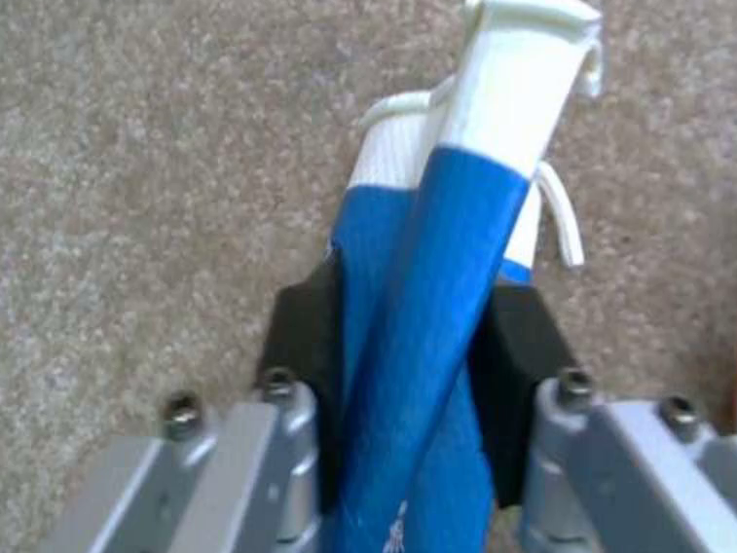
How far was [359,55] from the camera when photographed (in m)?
0.168

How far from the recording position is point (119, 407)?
14.5 centimetres

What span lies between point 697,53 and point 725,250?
0.050 m

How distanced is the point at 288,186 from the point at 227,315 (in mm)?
38

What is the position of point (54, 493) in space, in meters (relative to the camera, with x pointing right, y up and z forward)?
(-0.095, -0.049, 0.141)

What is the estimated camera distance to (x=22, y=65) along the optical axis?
19.9 centimetres

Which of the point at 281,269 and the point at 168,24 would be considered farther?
the point at 168,24

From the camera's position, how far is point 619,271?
0.133 meters

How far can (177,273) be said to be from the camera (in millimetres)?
156

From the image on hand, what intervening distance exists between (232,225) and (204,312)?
0.077 ft

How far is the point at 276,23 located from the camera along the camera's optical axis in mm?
180

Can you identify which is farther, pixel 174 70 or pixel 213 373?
pixel 174 70

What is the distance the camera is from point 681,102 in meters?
0.145

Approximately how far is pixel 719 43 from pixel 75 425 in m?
0.220

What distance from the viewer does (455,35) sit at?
0.541ft

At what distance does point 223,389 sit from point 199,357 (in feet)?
0.038

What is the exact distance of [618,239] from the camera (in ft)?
0.447

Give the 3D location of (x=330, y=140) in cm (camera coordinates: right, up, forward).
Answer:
(-1.2, 3.4, 16.0)

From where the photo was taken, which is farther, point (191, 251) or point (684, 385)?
point (191, 251)

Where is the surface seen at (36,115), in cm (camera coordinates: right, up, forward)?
(-13.4, 4.9, 18.9)

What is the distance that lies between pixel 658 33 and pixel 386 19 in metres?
0.089
